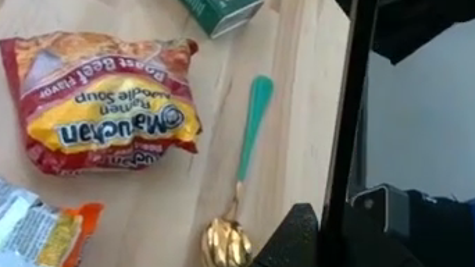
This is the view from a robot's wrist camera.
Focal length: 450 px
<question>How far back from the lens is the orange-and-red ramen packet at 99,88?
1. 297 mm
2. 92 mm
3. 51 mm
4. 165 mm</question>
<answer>1</answer>
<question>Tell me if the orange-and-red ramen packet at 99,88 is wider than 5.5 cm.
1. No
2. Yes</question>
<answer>2</answer>
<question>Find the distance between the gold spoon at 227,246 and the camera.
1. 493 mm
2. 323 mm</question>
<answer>2</answer>
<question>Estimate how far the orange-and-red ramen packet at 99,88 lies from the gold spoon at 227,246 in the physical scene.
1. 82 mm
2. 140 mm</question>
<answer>2</answer>
